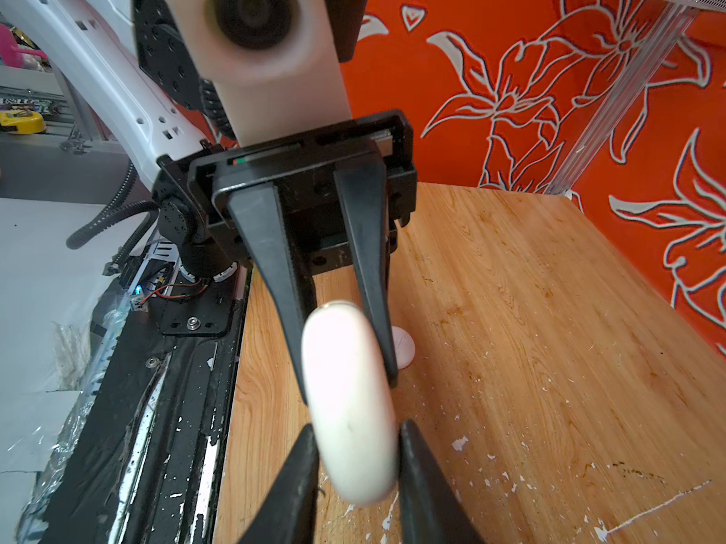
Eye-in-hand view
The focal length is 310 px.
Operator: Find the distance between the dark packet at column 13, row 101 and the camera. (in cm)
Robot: About 55.2 cm.
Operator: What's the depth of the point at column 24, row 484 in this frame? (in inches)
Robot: About 9.3 in.
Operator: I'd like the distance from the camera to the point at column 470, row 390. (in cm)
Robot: About 36.5 cm.
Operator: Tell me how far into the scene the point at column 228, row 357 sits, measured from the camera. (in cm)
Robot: About 33.5 cm.
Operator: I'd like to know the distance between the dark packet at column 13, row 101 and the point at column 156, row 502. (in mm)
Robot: About 746 mm.
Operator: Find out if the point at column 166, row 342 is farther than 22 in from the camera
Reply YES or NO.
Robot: NO.
